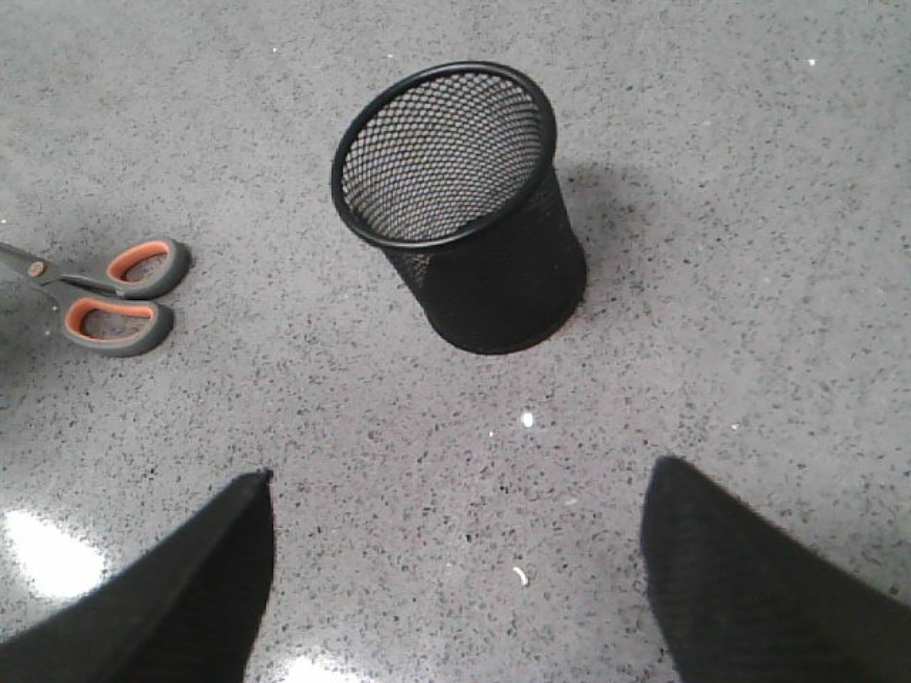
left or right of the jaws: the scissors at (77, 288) left
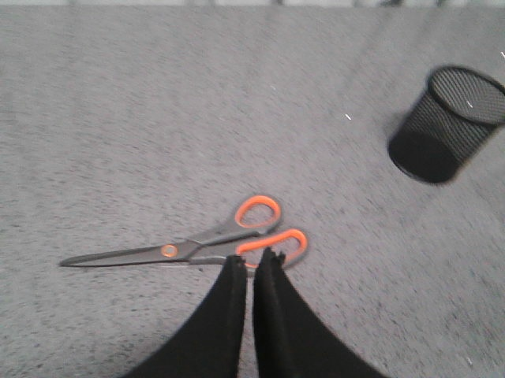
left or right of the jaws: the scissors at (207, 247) left
